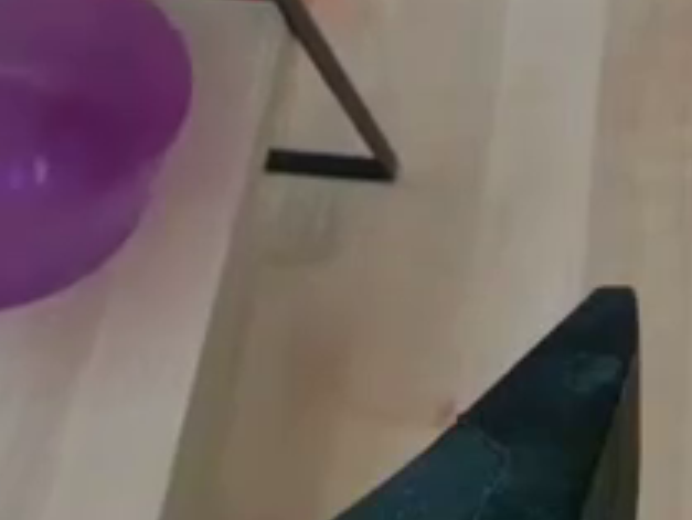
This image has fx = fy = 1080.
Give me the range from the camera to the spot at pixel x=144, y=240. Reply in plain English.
The camera's distance to the spot at pixel x=144, y=240 comes out to 344 millimeters.
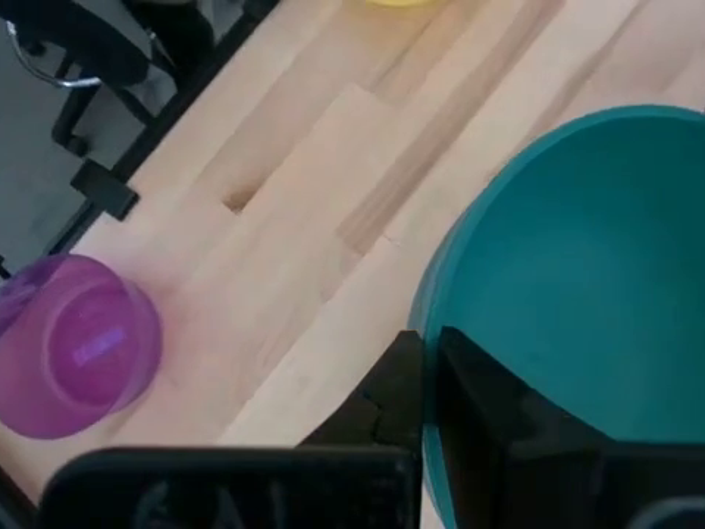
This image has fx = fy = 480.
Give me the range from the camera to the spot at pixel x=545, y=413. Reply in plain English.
The camera's distance to the spot at pixel x=545, y=413 comes out to 65 millimeters.
